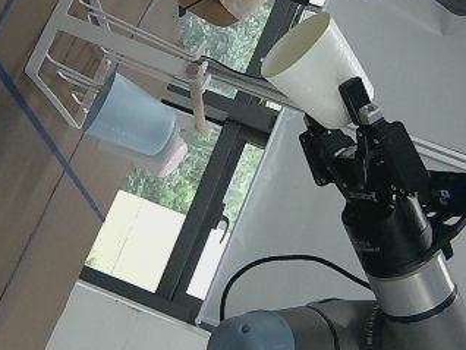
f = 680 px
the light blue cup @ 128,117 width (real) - 4 in
